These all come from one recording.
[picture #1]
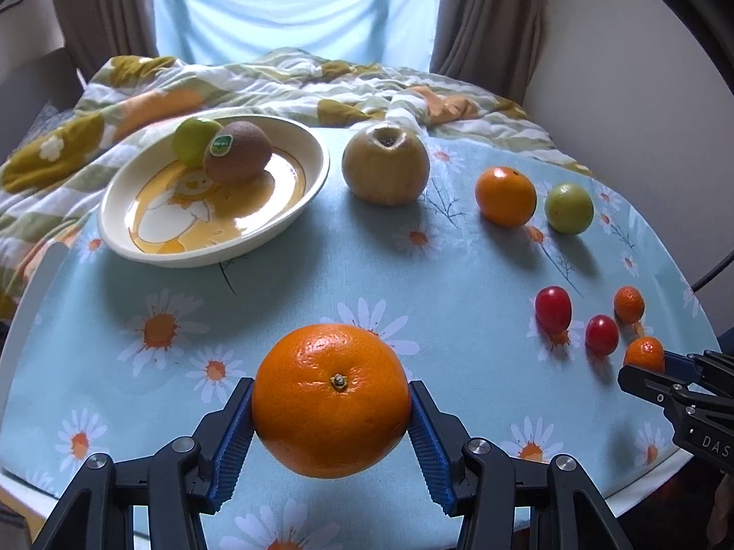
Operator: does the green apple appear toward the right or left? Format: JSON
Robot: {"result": "right"}
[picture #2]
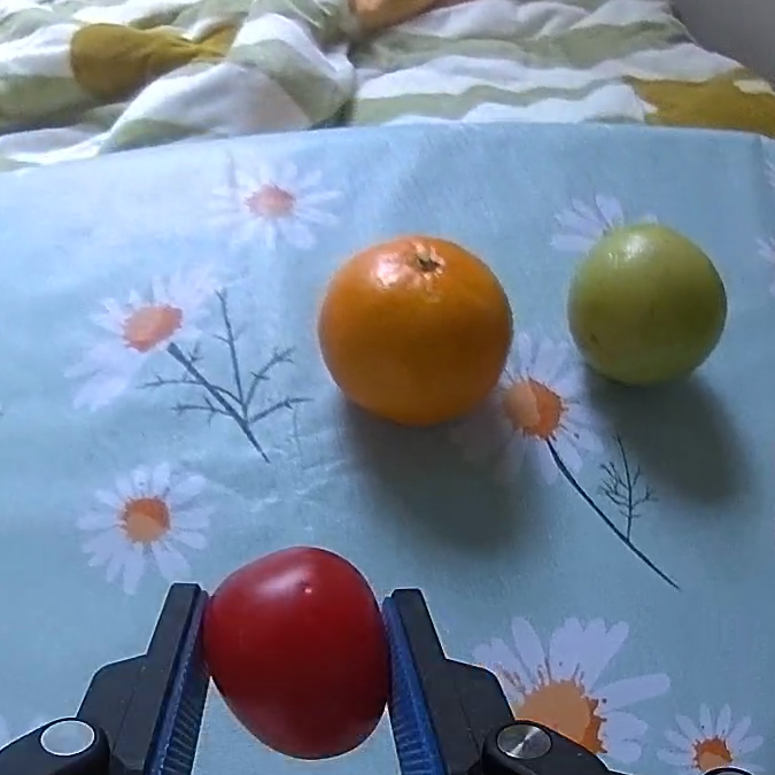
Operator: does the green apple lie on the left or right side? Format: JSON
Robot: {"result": "right"}
